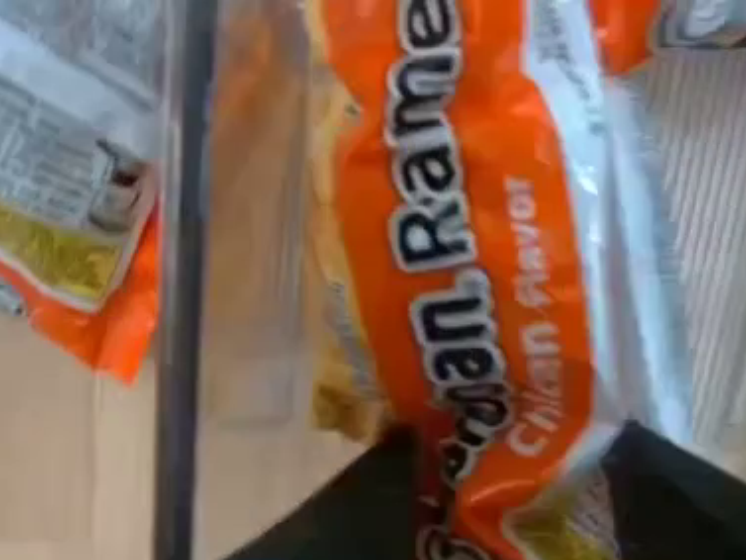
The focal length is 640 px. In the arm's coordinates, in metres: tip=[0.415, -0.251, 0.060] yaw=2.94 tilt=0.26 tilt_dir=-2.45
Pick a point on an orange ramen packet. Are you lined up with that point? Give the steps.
Orange ramen packet: pixel (487, 339)
Spot straight below the gripper: (497, 465)
Error right in the picture ≈ -0.006 m
Error up in the picture ≈ 0.024 m
Picture right, in the arm's axes = (cos(yaw), sin(yaw)) = (cos(2.94), sin(2.94)) = (-0.980, 0.200)
Picture up, in the arm's axes = (-sin(yaw), cos(yaw)) = (-0.200, -0.980)
Move = error right × picture right + error up × picture up = -0.006 × (-0.980, 0.200) + 0.024 × (-0.200, -0.980) = (0.001, -0.025) m
Target = tip + move = (0.415, -0.251) + (0.001, -0.025) = (0.416, -0.276) m
Length of the move = √(0.001² + (-0.025)²) = 0.025 m
Lined up (within 0.02 m)? 0.025 ≥ 0.02, so no
